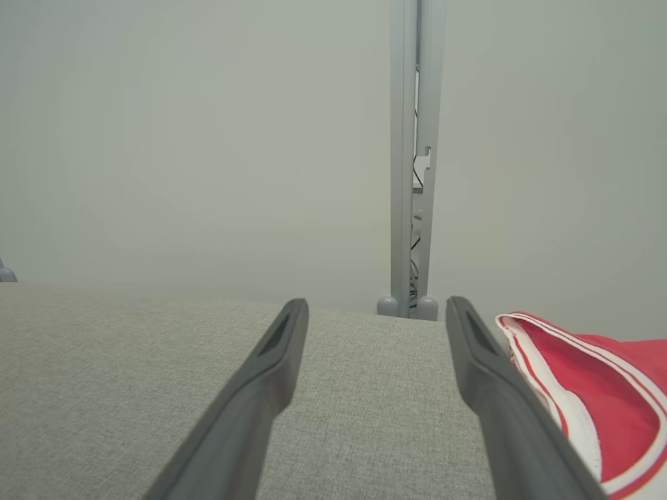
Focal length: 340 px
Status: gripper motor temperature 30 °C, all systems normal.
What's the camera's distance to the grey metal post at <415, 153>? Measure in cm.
Approximately 52.6 centimetres
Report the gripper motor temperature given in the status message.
30 °C
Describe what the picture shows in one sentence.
Two grey gripper fingers extend over a grey fabric-like surface with a red and white cloth item at the right, in front of pale panels and grey metal posts.
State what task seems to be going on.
Possibly handling a piece of fabric
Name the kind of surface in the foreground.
A grey fabric-like surface
